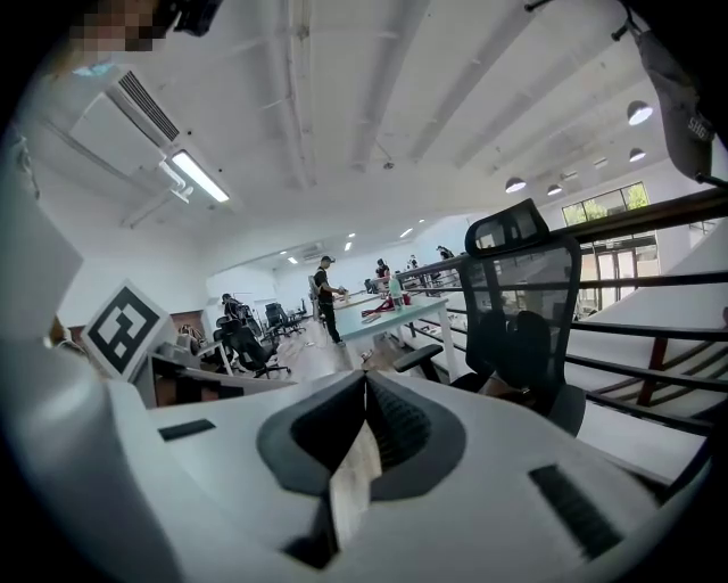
depth of point column 228, row 246
(in centimeters) A rough figure will do. Leave out the unit.
279
What's nearer the camera in this picture, point column 390, row 185 or point column 226, row 329?
point column 226, row 329
How far from the camera would you say point column 289, row 305 is (centimeters)? A rough figure will do. Leave out the unit.
473
Distance from camera to point column 367, row 315: does it exceed 150 cm? Reply YES or NO.
NO
Is point column 487, row 319 further away from the camera than point column 344, row 224? Reply YES or NO.
NO
what's the real distance point column 487, row 319 to point column 344, row 224
(in centimeters) A rough figure will do. Leave out the unit.
321
How far apart are point column 226, row 329 and point column 228, row 246 in real space, point to point (centimeters)? A rough figure will do. Leave out the unit.
212
